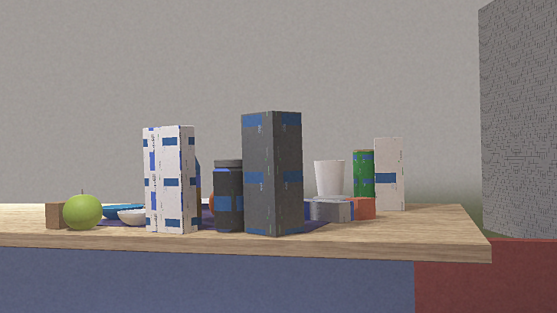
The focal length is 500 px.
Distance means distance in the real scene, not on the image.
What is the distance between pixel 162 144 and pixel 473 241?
0.51 metres

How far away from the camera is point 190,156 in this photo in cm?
84.9

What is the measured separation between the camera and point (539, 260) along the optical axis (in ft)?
8.22

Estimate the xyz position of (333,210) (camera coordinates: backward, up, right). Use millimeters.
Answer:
(-915, -99, 100)

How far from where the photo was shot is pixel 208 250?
2.608 ft

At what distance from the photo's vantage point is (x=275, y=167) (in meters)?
0.77

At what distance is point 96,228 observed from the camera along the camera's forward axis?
928mm

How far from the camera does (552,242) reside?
2.49 m

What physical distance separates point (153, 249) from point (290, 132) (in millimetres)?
298

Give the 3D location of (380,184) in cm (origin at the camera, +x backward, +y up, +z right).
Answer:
(-109.1, -6.1, 21.9)

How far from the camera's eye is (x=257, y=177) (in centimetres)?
79.6

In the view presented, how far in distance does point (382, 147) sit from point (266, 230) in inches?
16.26

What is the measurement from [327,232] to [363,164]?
413mm

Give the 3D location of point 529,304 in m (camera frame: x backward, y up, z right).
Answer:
(-2.518, -0.732, 1.230)

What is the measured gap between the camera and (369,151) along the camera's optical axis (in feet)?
3.93

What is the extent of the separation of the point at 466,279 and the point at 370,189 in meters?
1.67

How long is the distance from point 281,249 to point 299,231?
0.191ft

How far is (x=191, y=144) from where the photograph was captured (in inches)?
33.58
